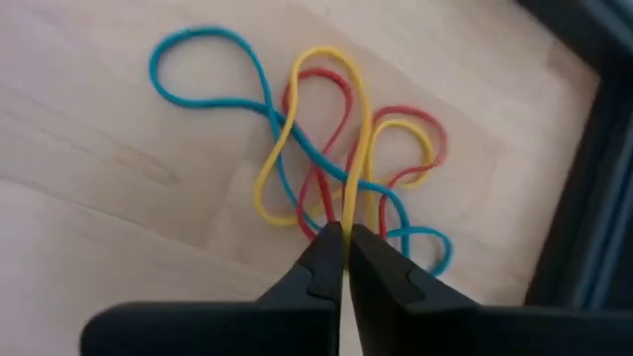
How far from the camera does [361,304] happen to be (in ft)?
0.282

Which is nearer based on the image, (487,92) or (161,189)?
(161,189)

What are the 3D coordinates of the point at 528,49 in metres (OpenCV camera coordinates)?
(0.102, -0.062, 0.153)

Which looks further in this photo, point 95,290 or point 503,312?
point 95,290

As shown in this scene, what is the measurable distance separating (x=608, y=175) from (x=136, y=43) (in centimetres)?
21.2

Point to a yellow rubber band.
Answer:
(312, 130)

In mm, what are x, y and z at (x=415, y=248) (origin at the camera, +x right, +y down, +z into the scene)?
(42, 30, 135)

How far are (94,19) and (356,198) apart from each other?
10.4cm

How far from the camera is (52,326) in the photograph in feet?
0.312

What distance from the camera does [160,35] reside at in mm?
102

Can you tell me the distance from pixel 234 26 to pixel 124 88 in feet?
0.136

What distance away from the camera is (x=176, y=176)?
0.105 meters

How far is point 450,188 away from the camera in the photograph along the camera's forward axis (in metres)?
0.140

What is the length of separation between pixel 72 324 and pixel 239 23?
0.361 feet

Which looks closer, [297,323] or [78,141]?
[297,323]

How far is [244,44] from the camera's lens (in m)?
0.110

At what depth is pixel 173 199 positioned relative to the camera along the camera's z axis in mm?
105

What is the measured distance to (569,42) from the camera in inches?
6.20
